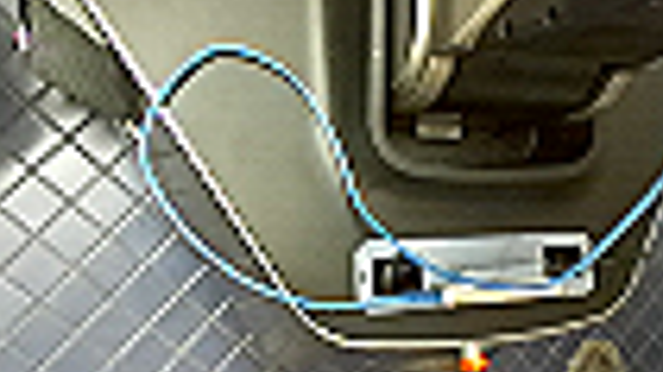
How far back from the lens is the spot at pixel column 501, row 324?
43.3 centimeters
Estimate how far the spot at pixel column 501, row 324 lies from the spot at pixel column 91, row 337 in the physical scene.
46.5 centimeters
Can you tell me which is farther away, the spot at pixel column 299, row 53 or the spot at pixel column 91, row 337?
The spot at pixel column 91, row 337
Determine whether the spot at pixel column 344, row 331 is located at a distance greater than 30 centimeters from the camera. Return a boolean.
True
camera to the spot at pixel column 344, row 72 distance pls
41.6 centimeters
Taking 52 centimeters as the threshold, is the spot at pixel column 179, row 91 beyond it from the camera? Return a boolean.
False
